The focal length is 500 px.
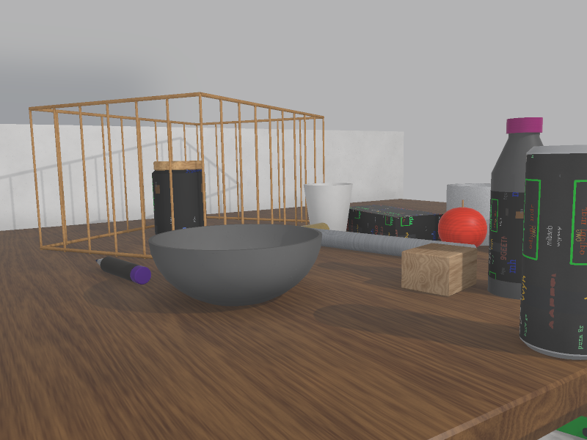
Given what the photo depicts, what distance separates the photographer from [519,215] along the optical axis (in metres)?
0.435

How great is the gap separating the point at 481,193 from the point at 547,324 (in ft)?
1.366

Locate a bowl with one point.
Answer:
(238, 266)

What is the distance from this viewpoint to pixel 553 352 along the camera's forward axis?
313 millimetres

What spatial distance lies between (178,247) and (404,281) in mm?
229

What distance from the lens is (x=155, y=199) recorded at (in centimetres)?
82.5

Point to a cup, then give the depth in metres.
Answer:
[329, 204], 0.804 metres

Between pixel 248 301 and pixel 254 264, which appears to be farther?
pixel 248 301

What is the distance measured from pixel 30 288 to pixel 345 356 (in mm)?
363

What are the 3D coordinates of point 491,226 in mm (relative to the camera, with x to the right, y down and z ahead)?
(184, 6, 460)

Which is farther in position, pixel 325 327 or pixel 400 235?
pixel 400 235

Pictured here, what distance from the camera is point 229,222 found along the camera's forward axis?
102.9cm

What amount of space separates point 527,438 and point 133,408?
0.212 meters

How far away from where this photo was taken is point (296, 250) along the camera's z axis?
0.411 m

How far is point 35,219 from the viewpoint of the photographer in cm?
99.8

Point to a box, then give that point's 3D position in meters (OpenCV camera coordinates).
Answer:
(393, 221), at (0.149, 0.003, 0.736)

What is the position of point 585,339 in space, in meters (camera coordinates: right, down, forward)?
(0.180, 0.074, 0.305)

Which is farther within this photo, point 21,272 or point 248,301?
point 21,272

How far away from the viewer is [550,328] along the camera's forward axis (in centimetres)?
31.2

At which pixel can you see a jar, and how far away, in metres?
(183, 195), 0.809 metres

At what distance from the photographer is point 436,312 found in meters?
0.411
